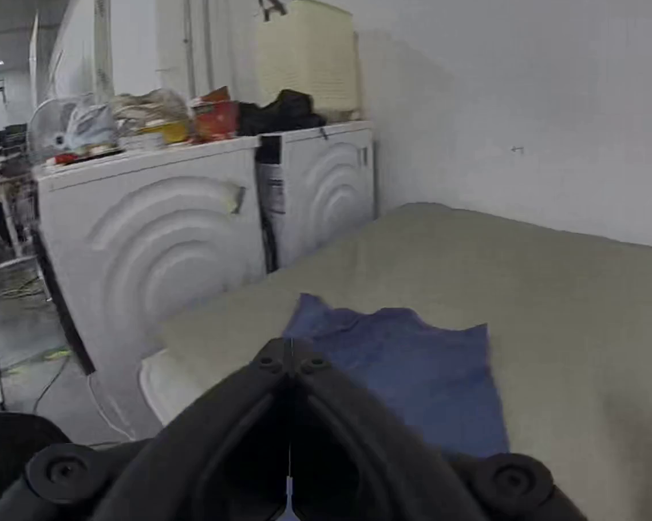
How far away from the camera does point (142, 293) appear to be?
0.649 metres

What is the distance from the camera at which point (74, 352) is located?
1.963 ft

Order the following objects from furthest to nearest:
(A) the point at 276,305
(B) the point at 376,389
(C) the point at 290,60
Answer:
(C) the point at 290,60, (A) the point at 276,305, (B) the point at 376,389

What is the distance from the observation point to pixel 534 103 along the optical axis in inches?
36.88

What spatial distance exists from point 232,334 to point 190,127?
543mm

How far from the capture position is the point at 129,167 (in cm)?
55.4

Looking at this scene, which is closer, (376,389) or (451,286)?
(376,389)

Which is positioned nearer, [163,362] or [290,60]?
[163,362]

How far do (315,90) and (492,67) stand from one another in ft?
2.254

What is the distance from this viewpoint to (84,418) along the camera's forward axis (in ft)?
3.438

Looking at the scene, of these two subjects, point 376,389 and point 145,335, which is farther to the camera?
point 145,335

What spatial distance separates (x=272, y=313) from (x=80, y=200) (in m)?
0.451

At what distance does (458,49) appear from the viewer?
1017 millimetres

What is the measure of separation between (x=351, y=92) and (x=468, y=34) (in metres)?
0.552

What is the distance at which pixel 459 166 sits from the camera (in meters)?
1.219

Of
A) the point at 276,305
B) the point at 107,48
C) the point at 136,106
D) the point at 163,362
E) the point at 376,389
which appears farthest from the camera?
the point at 107,48

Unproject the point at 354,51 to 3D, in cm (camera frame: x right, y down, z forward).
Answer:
(14.2, -89.4, 119.8)

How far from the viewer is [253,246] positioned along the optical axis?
2.914ft

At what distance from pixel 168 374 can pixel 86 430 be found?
0.968 meters

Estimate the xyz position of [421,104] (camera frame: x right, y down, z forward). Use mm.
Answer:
(413, -632, 1211)

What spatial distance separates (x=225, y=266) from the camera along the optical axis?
2.697 feet

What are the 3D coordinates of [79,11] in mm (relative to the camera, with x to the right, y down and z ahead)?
(-2133, -2087, 1645)

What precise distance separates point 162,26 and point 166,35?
0.177ft
